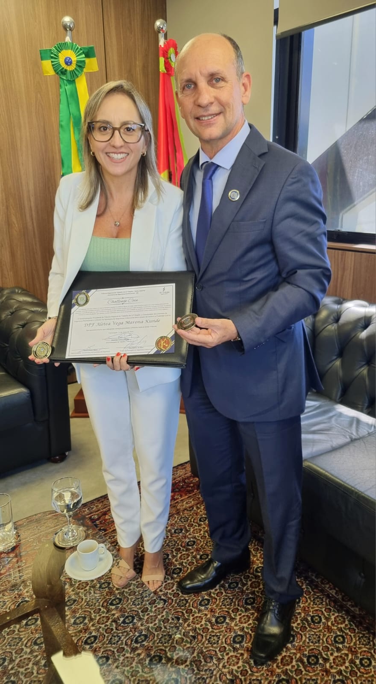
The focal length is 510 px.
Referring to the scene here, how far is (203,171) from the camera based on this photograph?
4.60 ft

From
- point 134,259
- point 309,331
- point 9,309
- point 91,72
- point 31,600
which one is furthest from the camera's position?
point 91,72

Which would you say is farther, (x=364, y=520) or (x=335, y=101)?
(x=335, y=101)

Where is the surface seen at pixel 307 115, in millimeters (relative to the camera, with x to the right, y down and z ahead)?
(708, -1337, 3014)

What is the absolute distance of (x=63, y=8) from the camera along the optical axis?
315cm

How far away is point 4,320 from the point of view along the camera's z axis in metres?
2.65

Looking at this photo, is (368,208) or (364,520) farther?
(368,208)

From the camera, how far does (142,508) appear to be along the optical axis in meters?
1.73

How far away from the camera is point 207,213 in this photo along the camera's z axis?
1377 millimetres

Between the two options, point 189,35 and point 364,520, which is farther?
point 189,35

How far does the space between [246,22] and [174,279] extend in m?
2.31

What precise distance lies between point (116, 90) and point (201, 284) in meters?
0.59

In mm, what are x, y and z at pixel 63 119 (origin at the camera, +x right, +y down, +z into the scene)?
(-691, -1236, 2840)

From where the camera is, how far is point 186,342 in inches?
54.5

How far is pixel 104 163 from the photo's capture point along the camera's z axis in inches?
57.7

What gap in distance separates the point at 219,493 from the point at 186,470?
2.71 feet

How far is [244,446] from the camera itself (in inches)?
63.1

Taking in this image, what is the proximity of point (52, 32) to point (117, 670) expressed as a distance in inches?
134

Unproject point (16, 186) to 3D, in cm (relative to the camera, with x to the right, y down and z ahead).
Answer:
(-109, -99, 324)

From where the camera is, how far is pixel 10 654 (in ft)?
3.67

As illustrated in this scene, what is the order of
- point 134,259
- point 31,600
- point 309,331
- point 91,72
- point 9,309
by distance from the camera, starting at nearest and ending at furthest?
1. point 31,600
2. point 134,259
3. point 309,331
4. point 9,309
5. point 91,72

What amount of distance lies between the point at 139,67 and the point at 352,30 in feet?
4.87

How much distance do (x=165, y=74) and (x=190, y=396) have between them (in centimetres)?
217
